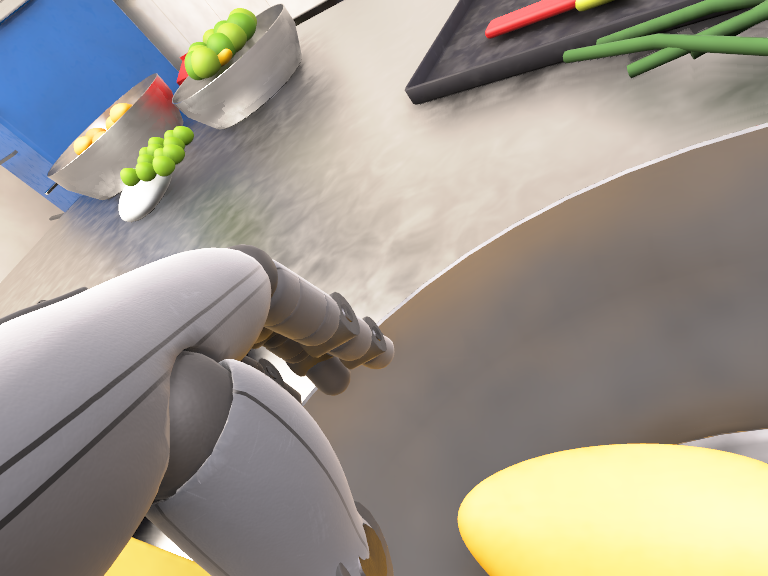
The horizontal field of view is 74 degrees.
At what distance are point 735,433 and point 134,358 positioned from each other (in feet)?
1.236

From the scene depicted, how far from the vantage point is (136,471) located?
0.218 feet

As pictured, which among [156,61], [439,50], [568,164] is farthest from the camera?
[156,61]

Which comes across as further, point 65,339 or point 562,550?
point 562,550

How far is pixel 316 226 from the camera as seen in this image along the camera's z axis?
0.838 meters

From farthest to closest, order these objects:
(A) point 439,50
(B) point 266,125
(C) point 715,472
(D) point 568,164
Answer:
(B) point 266,125, (A) point 439,50, (D) point 568,164, (C) point 715,472

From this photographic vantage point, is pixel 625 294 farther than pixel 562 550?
Yes

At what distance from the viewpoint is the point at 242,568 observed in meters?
0.085

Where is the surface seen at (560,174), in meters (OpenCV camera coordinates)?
(0.203, -0.131, 0.583)

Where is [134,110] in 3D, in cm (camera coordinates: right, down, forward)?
(-84.0, -59.7, 170.4)

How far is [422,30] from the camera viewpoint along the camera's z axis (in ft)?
3.693

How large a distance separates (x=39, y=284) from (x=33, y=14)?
3.796ft

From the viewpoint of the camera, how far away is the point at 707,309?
29.6 cm

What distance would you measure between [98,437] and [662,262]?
298 millimetres

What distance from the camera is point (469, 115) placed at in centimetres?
78.1

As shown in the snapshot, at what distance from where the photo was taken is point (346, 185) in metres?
0.868

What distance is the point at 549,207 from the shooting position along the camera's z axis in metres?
0.266

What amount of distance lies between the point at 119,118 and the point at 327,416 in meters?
1.920

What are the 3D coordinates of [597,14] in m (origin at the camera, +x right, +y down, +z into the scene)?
(0.313, -0.400, 0.741)

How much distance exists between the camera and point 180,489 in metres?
0.079

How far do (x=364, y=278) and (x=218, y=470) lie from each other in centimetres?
59.5

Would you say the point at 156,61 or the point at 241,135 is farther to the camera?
the point at 156,61

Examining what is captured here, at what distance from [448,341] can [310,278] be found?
468 millimetres
